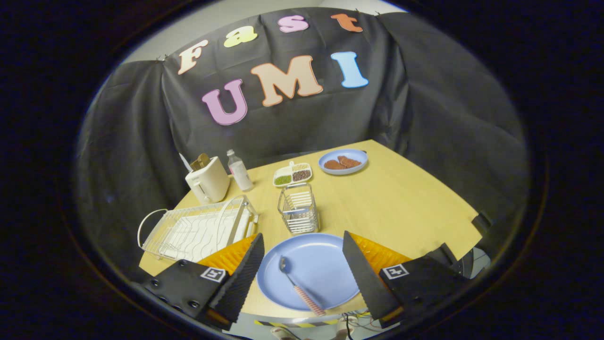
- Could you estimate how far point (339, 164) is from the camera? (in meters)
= 0.608
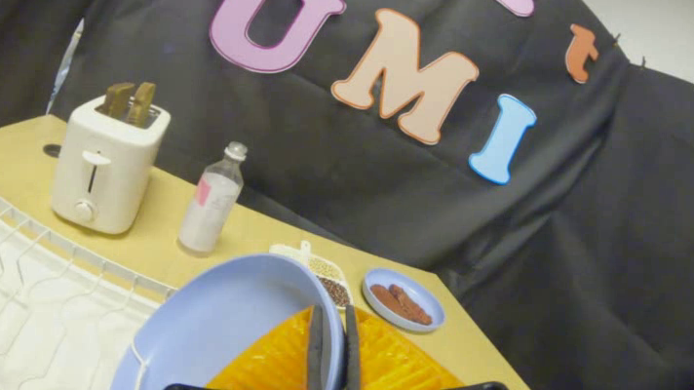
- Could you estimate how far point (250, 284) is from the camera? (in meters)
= 0.213
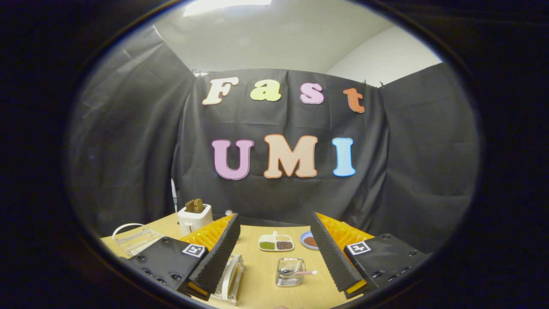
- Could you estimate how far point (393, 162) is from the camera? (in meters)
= 0.813
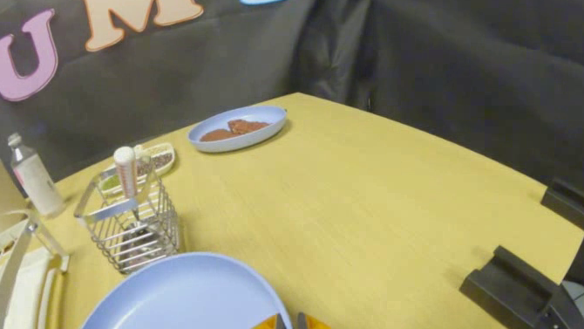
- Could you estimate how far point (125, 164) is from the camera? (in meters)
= 0.191
